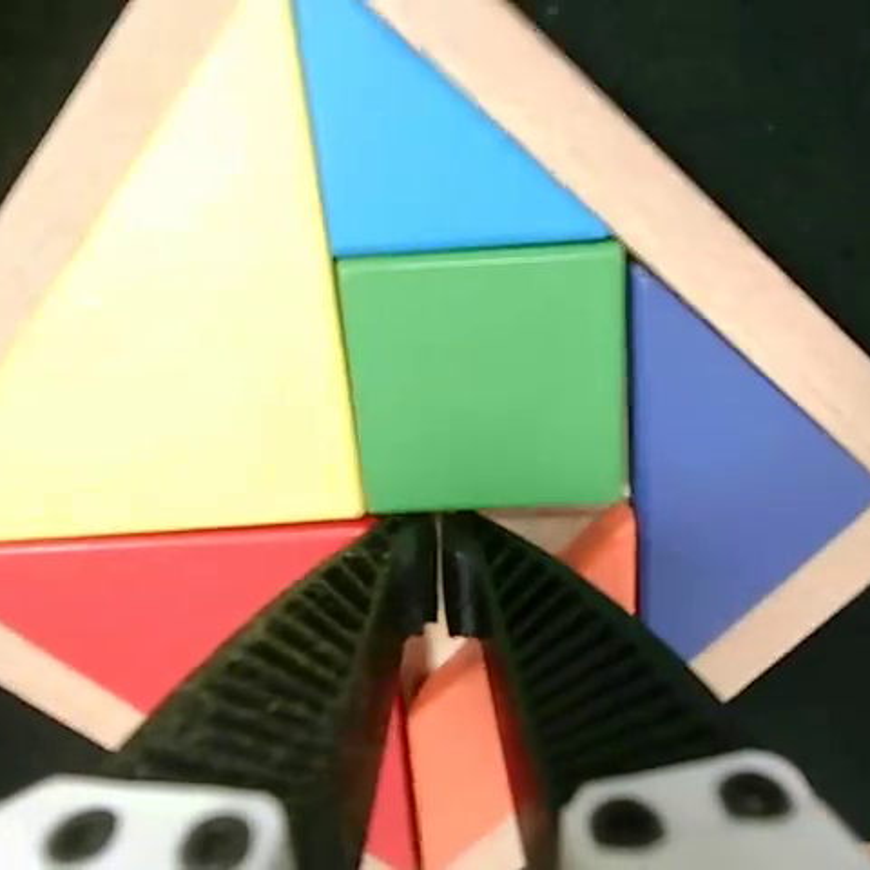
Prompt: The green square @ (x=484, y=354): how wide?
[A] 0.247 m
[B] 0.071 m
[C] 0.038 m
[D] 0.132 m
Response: [C]

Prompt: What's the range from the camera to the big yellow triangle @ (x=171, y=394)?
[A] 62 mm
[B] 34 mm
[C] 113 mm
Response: [C]

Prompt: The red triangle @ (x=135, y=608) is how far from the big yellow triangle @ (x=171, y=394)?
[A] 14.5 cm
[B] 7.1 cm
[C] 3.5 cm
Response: [C]

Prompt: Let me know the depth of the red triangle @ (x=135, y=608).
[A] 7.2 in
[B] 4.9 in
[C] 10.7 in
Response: [B]

